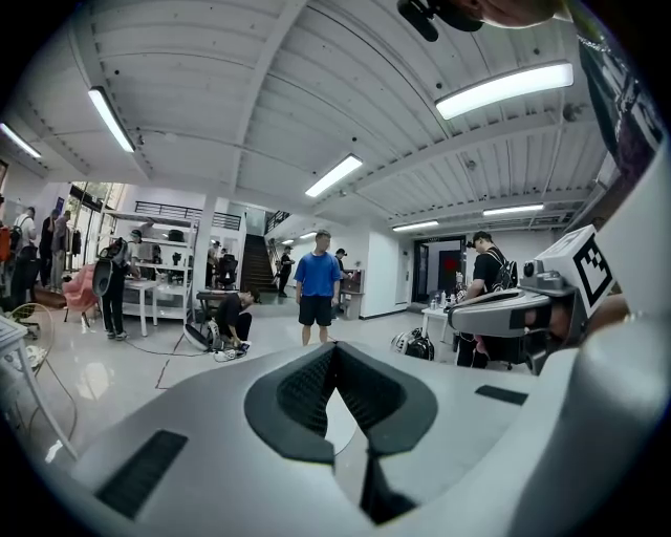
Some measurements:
1. Please compare point 343,171 and point 454,235 and say which is nearer to the camera.
point 343,171
2. Quick sanity check: point 347,120 more than 3m out from the camera? Yes or no?
no
3. Looking at this photo, would you say point 446,150 is nearer to the camera than point 276,319? Yes or no?
yes
4. Where along the depth axis is point 466,219, counting from the camera (metres)?
about 3.26m
